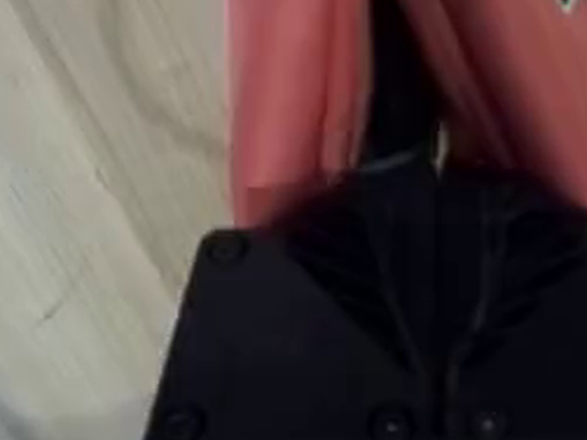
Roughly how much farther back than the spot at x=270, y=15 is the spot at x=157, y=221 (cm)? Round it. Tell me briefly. It's 12 cm farther away.
